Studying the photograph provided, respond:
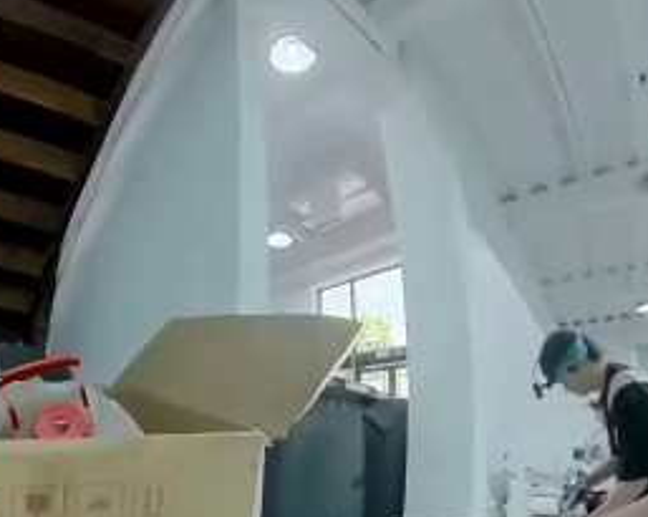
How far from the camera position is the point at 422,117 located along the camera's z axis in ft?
5.92

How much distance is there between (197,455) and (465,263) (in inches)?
52.15

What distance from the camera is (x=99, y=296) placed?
1419 mm

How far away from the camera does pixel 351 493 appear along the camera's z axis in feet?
3.70

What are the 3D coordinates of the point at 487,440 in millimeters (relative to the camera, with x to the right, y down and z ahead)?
(623, 594, 1320)

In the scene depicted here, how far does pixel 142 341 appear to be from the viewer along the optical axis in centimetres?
104.6

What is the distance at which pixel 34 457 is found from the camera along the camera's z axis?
22.5cm

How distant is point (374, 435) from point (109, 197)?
5.144 feet

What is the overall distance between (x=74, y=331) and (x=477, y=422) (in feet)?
5.74

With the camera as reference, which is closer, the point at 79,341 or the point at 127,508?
the point at 127,508

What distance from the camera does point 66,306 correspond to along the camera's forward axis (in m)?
1.74

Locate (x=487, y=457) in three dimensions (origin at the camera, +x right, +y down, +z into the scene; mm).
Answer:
(634, 657, 1308)

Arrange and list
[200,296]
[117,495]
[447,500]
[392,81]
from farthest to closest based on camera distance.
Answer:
[392,81]
[447,500]
[200,296]
[117,495]

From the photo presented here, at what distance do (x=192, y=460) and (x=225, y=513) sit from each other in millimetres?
93

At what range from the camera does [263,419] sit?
1.619ft

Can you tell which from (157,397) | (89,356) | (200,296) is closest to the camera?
(157,397)

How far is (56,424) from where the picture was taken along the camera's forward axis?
302 mm

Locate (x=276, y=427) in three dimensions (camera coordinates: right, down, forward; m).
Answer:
(-0.053, 0.219, 0.473)

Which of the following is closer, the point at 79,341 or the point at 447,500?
the point at 447,500

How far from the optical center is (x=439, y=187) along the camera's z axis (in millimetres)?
1647

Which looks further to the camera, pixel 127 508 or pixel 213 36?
pixel 213 36

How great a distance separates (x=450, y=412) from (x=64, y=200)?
1.88 meters

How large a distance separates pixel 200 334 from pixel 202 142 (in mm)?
645
